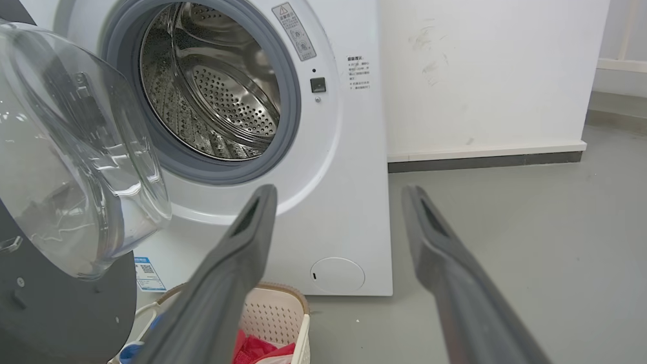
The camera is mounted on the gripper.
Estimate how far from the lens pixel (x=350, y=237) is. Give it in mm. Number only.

611

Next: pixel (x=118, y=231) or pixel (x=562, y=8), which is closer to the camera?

pixel (x=118, y=231)

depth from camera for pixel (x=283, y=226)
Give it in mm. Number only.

616

